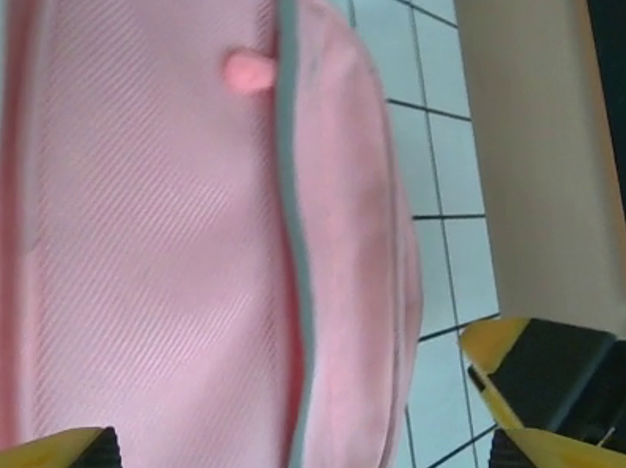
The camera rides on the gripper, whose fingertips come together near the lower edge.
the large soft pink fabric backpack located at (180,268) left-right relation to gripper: Left.
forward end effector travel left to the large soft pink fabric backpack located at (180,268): 4 in.
